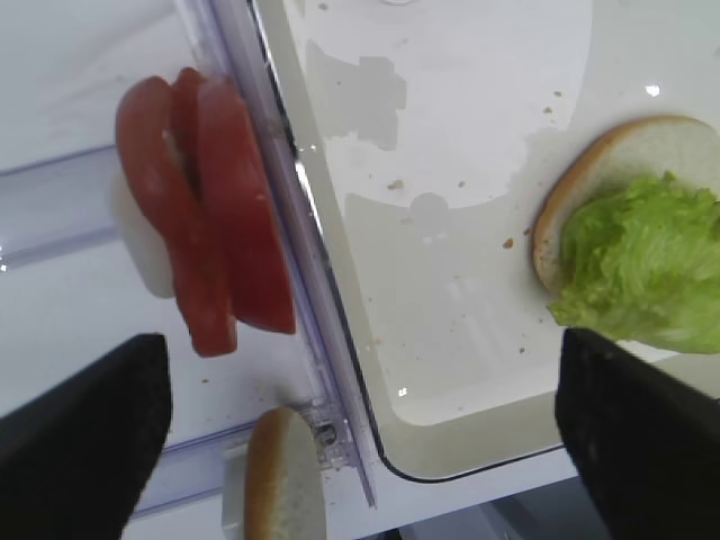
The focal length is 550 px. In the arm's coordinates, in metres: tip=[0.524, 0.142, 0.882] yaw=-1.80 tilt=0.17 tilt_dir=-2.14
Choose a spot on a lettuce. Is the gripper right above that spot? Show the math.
Lettuce: at (641, 246)
Spot straight below the gripper: (320, 209)
Error right in the picture ≈ 0.117 m
Error up in the picture ≈ -0.012 m
Picture right, in the arm's axes = (cos(yaw), sin(yaw)) = (cos(-1.80), sin(-1.80)) = (-0.227, -0.974)
Picture up, in the arm's axes = (-sin(yaw), cos(yaw)) = (0.974, -0.227)
Move = error right × picture right + error up × picture up = 0.117 × (-0.227, -0.974) + (-0.012) × (0.974, -0.227) = (-0.038, -0.111) m
New position = tip + move = (0.524, 0.142) + (-0.038, -0.111) = (0.486, 0.031) m
Distance to move = √((-0.038)² + (-0.111)²) = 0.117 m
Lined up (within 0.02 m)? 0.117 ≥ 0.02, so no
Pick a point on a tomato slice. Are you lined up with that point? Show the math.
Tomato slice: at (236, 194)
Spot straight below the gripper: (320, 209)
Error right in the picture ≈ -0.026 m
Error up in the picture ≈ 0.030 m
Picture right, in the arm's axes = (cos(yaw), sin(yaw)) = (cos(-1.80), sin(-1.80)) = (-0.227, -0.974)
Picture up, in the arm's axes = (-sin(yaw), cos(yaw)) = (0.974, -0.227)
Move = error right × picture right + error up × picture up = -0.026 × (-0.227, -0.974) + 0.030 × (0.974, -0.227) = (0.035, 0.019) m
New position = tip + move = (0.524, 0.142) + (0.035, 0.019) = (0.559, 0.161) m
Distance to move = √(0.035² + 0.019²) = 0.040 m
Lined up (within 0.02 m)? 0.040 ≥ 0.02, so no
